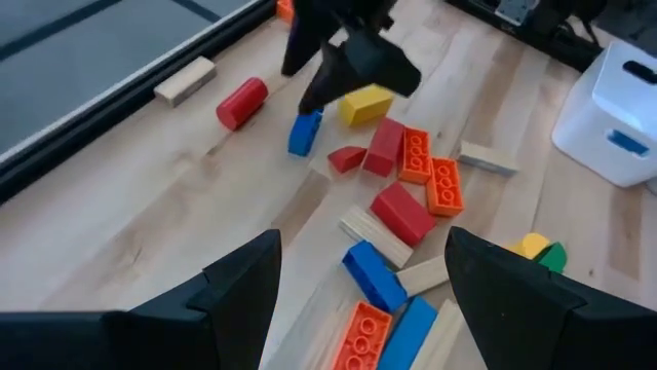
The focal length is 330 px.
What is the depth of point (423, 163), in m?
0.387
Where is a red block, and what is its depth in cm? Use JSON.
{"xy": [402, 214], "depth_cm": 33.1}
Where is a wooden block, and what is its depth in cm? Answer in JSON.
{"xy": [175, 90], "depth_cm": 37.2}
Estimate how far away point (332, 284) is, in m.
0.313
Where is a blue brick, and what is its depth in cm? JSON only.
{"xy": [375, 278], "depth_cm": 29.1}
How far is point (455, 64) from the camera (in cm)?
52.8
